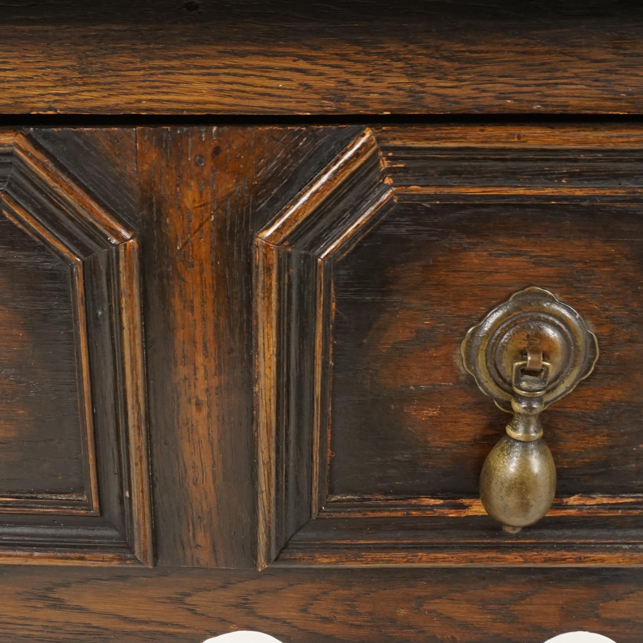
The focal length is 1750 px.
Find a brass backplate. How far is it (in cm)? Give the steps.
Location: (532, 337)
Edges: (458, 356), (594, 334)
Size in the image = √((594 - 458)² + (356 - 334)²) = 138 px
Actual size ≈ 4.6 cm
Depth = focal length × actual size / size in the image = 1750 × 4.6 / 138 = 58.3 cm
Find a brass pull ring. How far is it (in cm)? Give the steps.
Location: (525, 386)
Edges: (512, 532), (537, 288)
Size in the image = √((537 - 512)² + (532 - 288)²) = 245 px
Actual size ≈ 8.2 cm
Depth = focal length × actual size / size in the image = 1750 × 8.2 / 245 = 58.6 cm
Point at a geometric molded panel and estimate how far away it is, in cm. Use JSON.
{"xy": [491, 239], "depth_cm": 58.1}
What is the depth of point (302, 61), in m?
0.570
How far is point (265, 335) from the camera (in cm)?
59.4
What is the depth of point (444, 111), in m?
0.574
